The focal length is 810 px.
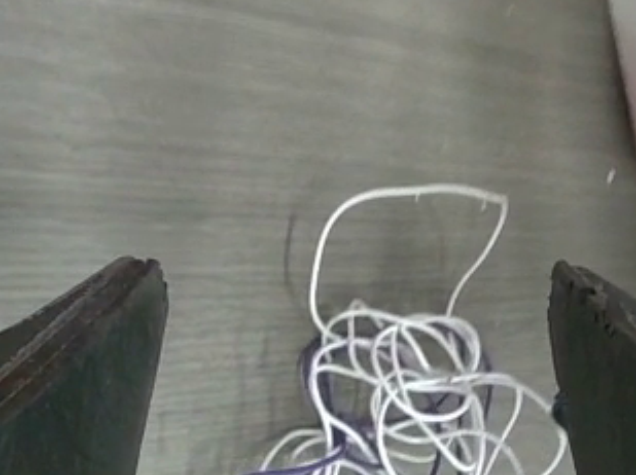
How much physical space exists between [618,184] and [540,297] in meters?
0.068

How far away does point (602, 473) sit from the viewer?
0.116 meters

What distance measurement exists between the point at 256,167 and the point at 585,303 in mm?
151

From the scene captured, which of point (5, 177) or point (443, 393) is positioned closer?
point (5, 177)

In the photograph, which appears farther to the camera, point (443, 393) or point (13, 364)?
point (443, 393)

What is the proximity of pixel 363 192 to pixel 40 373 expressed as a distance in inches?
7.58

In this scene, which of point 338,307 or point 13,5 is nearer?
point 13,5

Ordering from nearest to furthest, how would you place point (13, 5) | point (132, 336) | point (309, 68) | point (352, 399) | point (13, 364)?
point (13, 364) < point (132, 336) < point (13, 5) < point (309, 68) < point (352, 399)

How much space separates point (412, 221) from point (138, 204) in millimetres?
103

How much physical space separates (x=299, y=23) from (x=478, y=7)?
80 millimetres

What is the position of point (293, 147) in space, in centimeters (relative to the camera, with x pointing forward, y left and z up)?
(26.3, 0.8, 3.0)

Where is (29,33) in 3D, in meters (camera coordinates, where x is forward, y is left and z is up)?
(0.215, 0.076, 0.054)

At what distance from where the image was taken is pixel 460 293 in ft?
1.018

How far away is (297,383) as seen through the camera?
275 millimetres

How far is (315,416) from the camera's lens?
0.281 metres

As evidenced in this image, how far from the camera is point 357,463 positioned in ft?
0.956

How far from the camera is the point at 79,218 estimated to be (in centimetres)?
22.9

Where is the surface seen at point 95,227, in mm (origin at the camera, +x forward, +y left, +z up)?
(232, 62, 3)

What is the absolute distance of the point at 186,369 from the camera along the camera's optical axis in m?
0.252

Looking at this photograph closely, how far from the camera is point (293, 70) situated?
0.259 meters

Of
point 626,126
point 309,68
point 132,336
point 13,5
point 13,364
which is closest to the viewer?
point 13,364

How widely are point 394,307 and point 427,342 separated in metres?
0.021

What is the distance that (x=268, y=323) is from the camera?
26.6 centimetres
